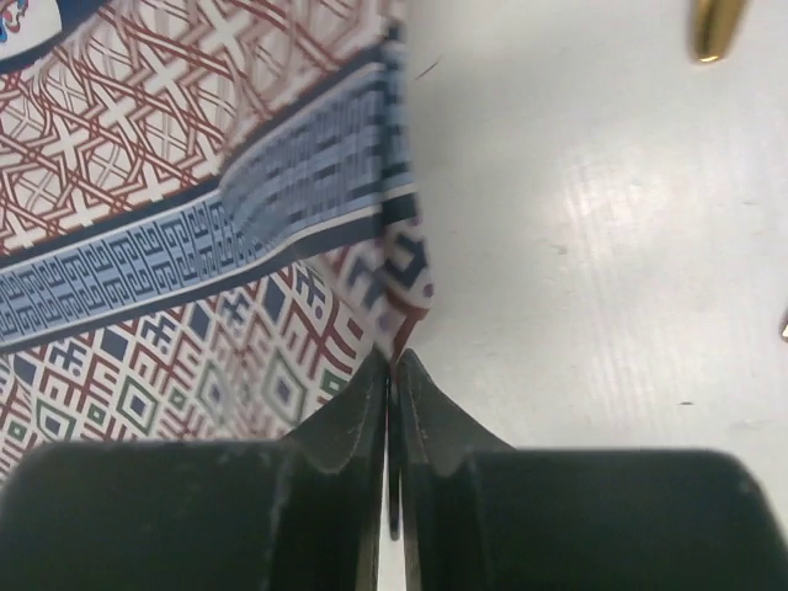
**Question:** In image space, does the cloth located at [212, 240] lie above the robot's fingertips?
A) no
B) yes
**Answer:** B

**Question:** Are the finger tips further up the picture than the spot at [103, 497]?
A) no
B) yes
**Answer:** B

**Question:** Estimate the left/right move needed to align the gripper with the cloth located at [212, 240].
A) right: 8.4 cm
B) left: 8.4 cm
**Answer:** B

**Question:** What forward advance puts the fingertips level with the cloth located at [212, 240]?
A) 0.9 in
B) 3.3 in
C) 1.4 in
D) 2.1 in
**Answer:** B

